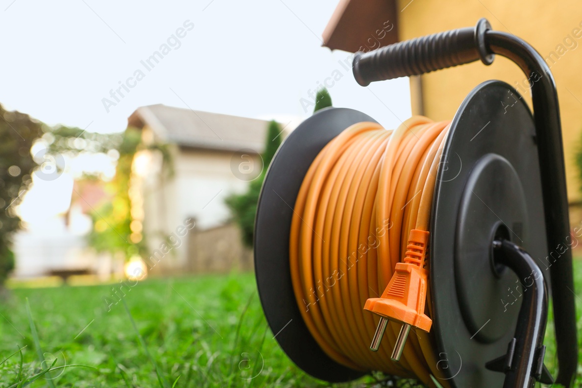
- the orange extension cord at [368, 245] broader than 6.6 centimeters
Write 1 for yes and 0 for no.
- 1
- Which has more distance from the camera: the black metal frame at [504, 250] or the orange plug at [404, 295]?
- the black metal frame
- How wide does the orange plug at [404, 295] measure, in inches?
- 1.6 inches
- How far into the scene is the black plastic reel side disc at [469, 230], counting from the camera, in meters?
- 0.422 meters
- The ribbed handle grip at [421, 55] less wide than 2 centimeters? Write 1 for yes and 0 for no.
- 0
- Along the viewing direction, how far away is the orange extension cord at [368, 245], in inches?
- 17.7 inches
